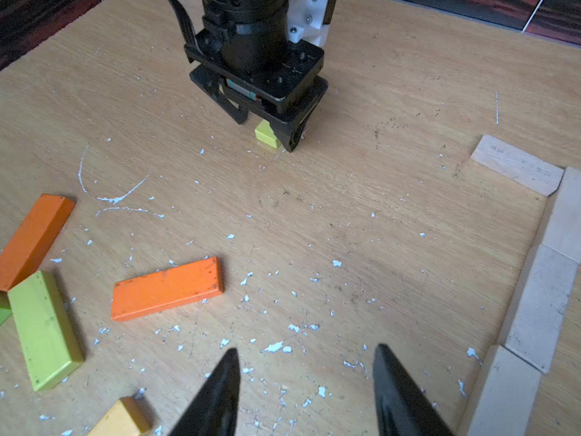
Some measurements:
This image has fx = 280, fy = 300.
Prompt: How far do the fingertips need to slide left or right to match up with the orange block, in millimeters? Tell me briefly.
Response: 113 mm to the left, roughly.

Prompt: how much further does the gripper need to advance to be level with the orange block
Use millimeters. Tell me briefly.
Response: Looks like 116 mm.

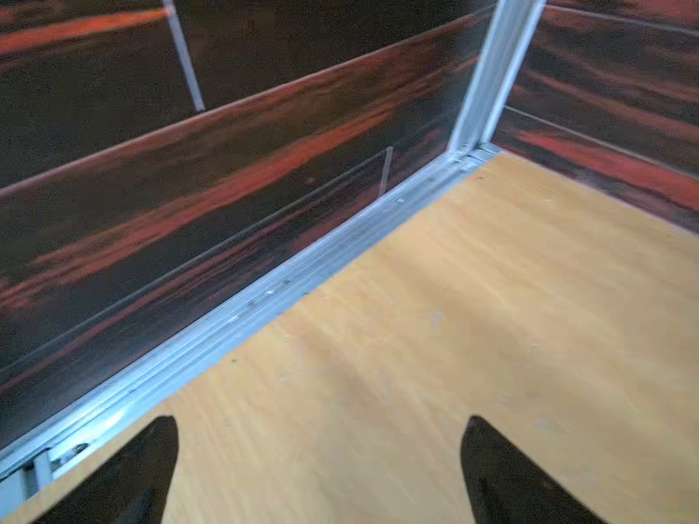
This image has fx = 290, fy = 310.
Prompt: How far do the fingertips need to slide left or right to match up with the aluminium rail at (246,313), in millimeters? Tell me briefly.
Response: 69 mm to the left, roughly.

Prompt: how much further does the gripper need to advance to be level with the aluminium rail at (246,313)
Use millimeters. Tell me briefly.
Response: Looks like 190 mm.

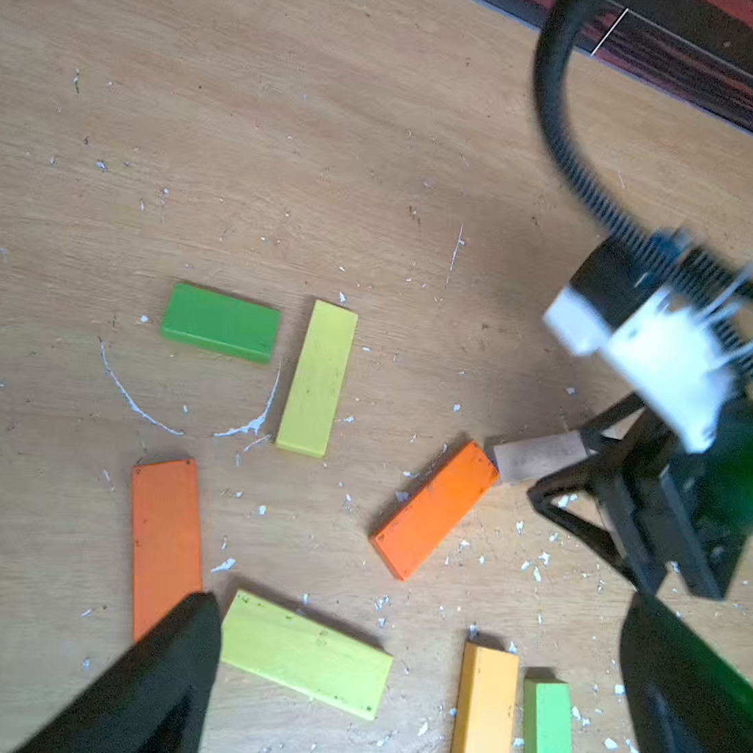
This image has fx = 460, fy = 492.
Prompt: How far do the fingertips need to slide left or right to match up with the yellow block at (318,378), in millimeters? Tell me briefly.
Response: 55 mm to the left, roughly.

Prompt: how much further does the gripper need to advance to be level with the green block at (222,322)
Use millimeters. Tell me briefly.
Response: Looks like 183 mm.

